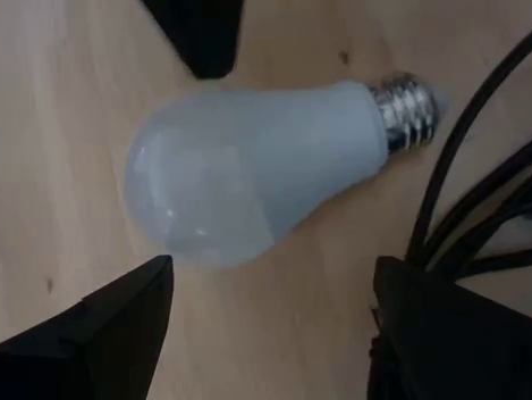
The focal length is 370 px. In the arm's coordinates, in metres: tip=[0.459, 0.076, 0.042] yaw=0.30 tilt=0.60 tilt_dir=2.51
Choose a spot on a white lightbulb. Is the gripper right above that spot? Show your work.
White lightbulb: pixel (250, 171)
Where the gripper would land: (309, 265)
Offset right in the image: about -0.012 m
Offset up in the image: about 0.034 m
Image right, in the arm's axes = (cos(yaw), sin(yaw)) = (cos(0.30), sin(0.30)) = (0.955, 0.296)
Image up, in the arm's axes = (-sin(yaw), cos(yaw)) = (-0.296, 0.955)
Move = offset right * image right + offset up * image up = -0.012 * (0.955, 0.296) + 0.034 * (-0.296, 0.955) = (-0.022, 0.029) m
Goal = tip + move = (0.459, 0.076) + (-0.022, 0.029) = (0.437, 0.105) m
Length of the move = sqrt((-0.022)^2 + 0.029^2) = 0.036 m
Lined up (within 0.02 m)? 0.036 >= 0.02, so no
